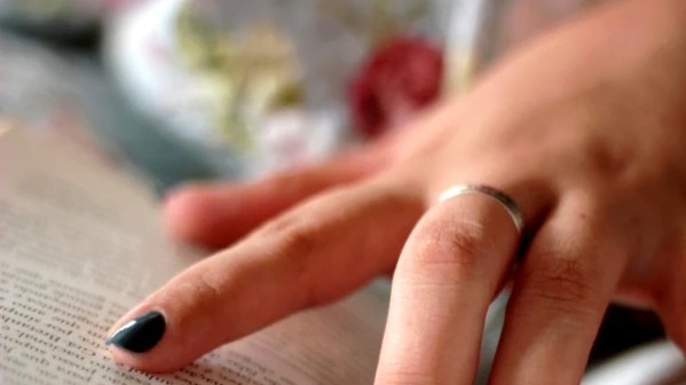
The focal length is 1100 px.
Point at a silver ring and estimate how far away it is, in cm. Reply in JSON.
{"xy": [491, 194], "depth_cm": 24.2}
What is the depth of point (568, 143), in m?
0.26
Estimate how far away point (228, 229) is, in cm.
27.9
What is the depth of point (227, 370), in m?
0.22
